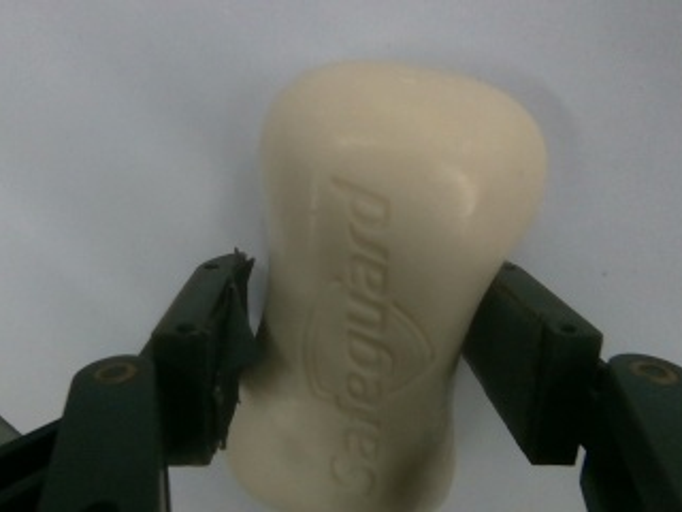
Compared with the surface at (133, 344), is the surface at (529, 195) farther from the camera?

no

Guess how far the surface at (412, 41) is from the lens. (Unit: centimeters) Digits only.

9.3

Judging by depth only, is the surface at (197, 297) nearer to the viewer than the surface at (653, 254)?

yes

